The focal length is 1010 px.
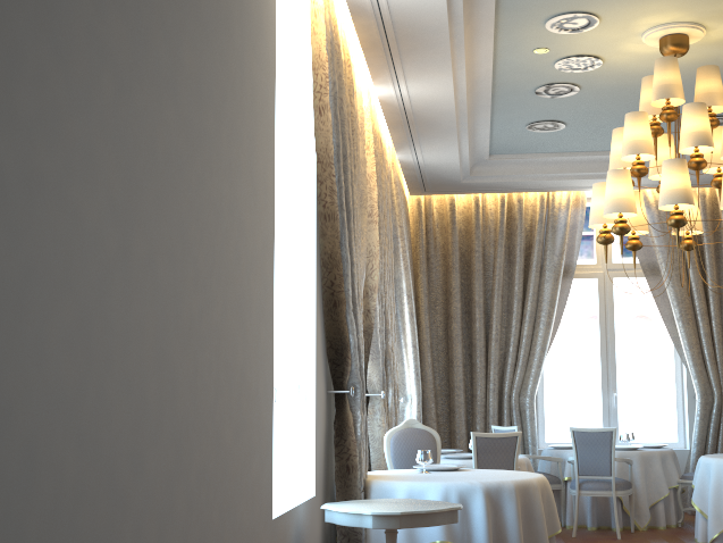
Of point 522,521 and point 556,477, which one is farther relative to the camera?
point 556,477

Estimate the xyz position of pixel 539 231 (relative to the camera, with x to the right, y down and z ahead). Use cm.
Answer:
(229, -52, 1291)

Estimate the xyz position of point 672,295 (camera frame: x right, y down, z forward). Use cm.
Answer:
(389, 31, 1254)

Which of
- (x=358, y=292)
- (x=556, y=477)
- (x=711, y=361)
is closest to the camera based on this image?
(x=358, y=292)

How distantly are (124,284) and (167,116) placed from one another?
74cm

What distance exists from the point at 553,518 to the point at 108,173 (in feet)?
16.7

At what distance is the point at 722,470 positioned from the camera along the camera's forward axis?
935cm

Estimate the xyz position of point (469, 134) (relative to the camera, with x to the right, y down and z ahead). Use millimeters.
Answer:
(1152, -1461, 10746)

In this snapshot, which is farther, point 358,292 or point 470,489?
point 358,292

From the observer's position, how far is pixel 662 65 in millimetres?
7807

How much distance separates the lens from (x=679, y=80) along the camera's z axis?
7.78 m

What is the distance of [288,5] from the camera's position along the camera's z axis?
22.6ft

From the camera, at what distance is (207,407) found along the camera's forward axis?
156 inches

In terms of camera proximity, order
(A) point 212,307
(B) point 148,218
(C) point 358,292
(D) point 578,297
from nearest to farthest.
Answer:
(B) point 148,218
(A) point 212,307
(C) point 358,292
(D) point 578,297

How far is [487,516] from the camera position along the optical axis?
262 inches

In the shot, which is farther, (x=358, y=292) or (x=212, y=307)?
(x=358, y=292)

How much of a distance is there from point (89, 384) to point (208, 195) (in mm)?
1415

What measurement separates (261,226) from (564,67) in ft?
15.7

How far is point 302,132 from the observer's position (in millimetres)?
6826

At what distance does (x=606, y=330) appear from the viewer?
13.1m

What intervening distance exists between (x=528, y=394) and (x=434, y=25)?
639 centimetres

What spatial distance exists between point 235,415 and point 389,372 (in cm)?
518

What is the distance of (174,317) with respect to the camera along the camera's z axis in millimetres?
3549
